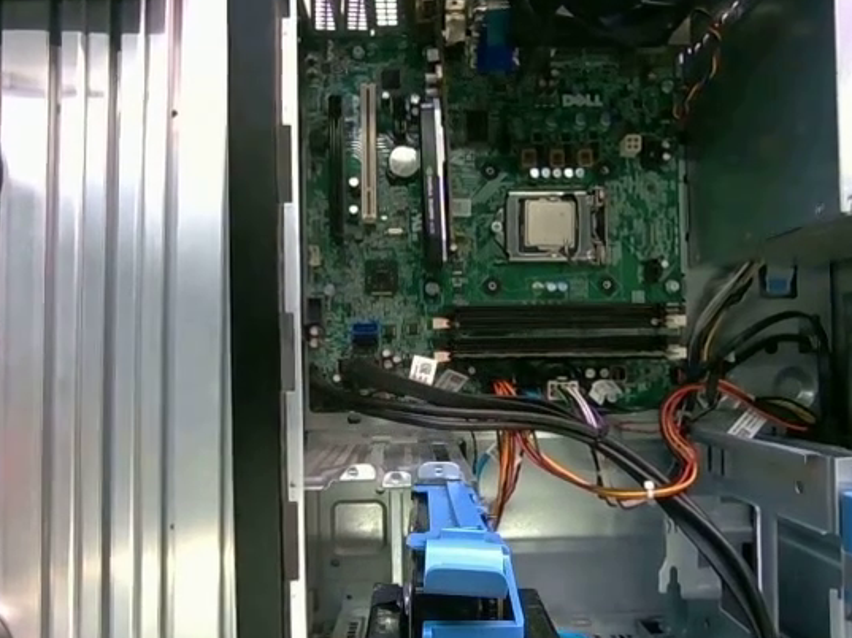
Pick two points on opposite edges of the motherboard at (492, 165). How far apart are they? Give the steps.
True size ≈ 22.6 cm
Edge pixels: (492, 5), (492, 378)
Size in pixels = 378 - 5 = 373 px
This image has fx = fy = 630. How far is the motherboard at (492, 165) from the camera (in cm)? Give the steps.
Distance from the camera = focal length · true size / size in pixels = 630 · 22.6 / 373 = 38.2 cm
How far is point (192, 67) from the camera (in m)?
0.422
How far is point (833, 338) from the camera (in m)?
0.414
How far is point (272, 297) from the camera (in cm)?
24.7
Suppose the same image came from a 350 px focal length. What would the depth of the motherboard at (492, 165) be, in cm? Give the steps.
Distance from the camera = focal length · true size / size in pixels = 350 · 22.6 / 373 = 21.2 cm
